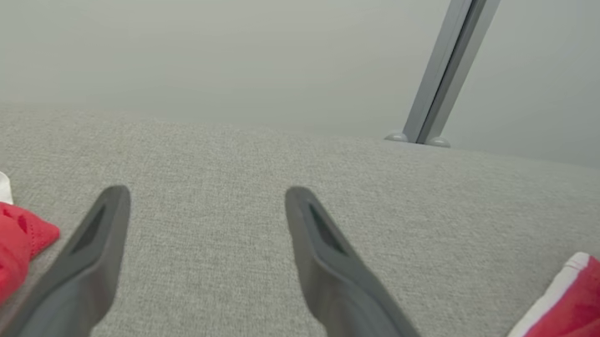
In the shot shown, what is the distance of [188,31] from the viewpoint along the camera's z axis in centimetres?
60.0

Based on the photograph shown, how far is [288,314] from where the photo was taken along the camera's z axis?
20.0 cm

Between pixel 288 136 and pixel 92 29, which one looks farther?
pixel 92 29

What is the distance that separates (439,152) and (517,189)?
70 mm

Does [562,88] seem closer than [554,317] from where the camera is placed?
No

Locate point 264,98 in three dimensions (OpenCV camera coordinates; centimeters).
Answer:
(-5.7, -11.4, 66.5)

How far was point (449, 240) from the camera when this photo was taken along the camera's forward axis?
0.273 m

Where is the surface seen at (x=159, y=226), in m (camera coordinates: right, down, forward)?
(-0.083, 0.035, 0.233)

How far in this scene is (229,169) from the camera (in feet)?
0.993

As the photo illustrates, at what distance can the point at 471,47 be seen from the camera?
65.6cm

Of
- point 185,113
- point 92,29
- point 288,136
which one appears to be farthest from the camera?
point 185,113

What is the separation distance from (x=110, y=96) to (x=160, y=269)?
1.738 ft

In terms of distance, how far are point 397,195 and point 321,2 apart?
1.263ft

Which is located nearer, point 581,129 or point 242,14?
point 242,14

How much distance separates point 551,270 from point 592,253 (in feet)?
0.149

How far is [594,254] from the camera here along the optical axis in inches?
11.42

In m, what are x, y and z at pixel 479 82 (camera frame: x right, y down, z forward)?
(0.269, -0.132, 0.686)

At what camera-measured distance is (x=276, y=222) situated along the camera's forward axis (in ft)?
0.843

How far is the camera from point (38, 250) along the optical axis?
0.194 m

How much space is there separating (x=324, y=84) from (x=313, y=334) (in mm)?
512

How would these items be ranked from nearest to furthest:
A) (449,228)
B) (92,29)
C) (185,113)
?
(449,228), (92,29), (185,113)

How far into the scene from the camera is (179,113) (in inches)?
26.31
